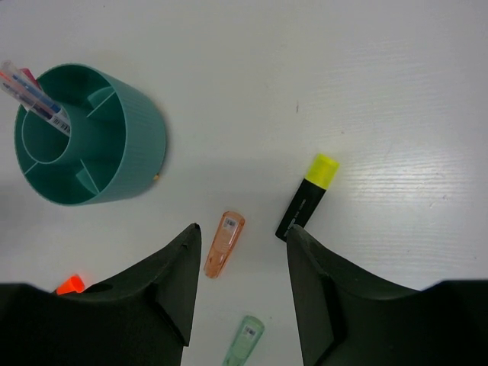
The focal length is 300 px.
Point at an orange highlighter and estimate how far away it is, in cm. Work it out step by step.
Location: (231, 225)
Endpoints: (209, 277), (236, 213)
Size in pixels = √((236 - 209)² + (277 - 213)²) = 69 px
True size ≈ 8.6 cm
Distance from the camera = focal length · true size / size in pixels = 300 · 8.6 / 69 = 37.4 cm
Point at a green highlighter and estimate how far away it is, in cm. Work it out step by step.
Location: (252, 329)
Endpoints: (234, 339), (253, 348)
Size in pixels = √((253 - 234)² + (348 - 339)²) = 21 px
True size ≈ 2.5 cm
Distance from the camera = focal length · true size / size in pixels = 300 · 2.5 / 21 = 35.7 cm
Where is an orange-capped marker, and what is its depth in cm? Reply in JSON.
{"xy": [73, 285], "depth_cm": 41.2}
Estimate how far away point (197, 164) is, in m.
0.374
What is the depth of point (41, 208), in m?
0.441
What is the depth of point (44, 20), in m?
0.433
